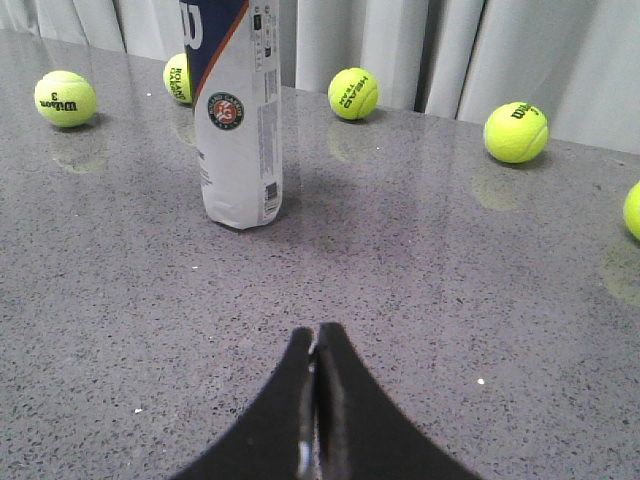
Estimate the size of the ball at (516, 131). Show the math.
Actual size ≈ 6.6 cm
Opposite edges: (516, 102), (516, 162)
Size in the image = 162 - 102 = 60 px
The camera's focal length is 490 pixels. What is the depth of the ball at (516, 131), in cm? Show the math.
Distance from the camera = focal length * actual size / size in the image = 490 * 6.6 / 60 = 53.9 cm
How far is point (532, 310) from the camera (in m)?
0.370
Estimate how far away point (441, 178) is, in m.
0.540
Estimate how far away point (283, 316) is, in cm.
35.9
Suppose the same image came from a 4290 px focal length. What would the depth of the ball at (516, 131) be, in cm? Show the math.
Distance from the camera = focal length * actual size / size in the image = 4290 * 6.6 / 60 = 471.9 cm
